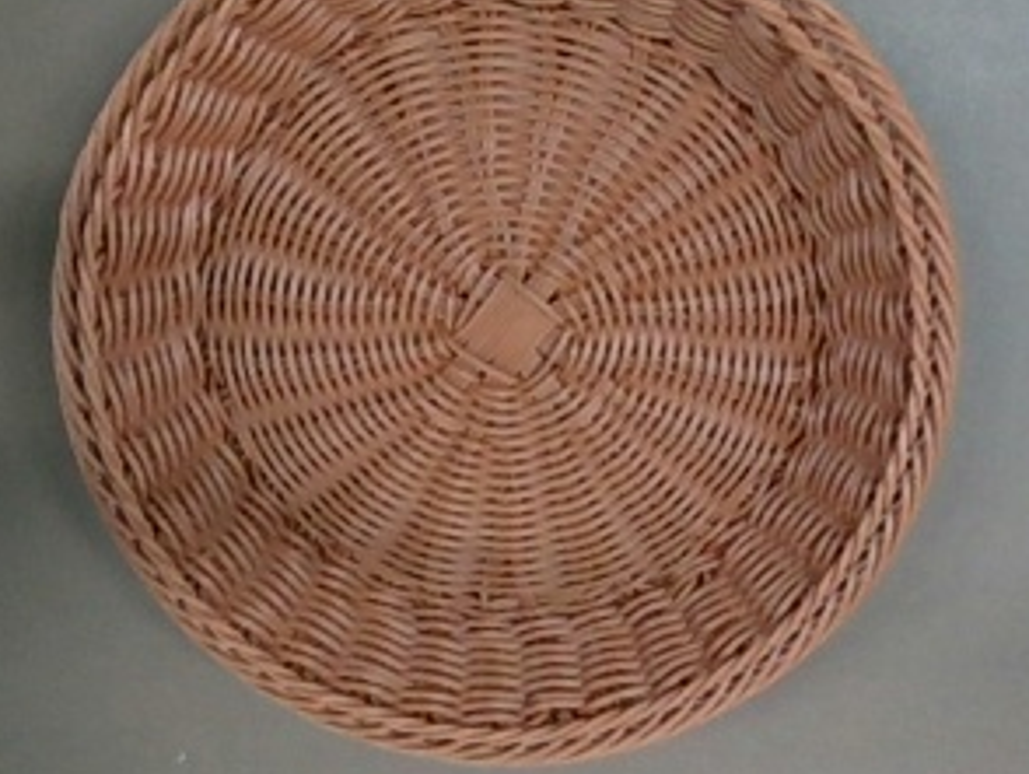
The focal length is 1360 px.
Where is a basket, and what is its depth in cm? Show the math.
Pixel: (509, 260)
Opposite edges: (54, 315), (953, 315)
Size in pixels = 953 - 54 = 899 px
Real size ~ 29.0 cm
Depth = focal length * real size / size in pixels = 1360 * 29.0 / 899 = 43.9 cm
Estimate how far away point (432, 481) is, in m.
0.492
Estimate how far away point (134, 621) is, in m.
0.518
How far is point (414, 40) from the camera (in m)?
0.455
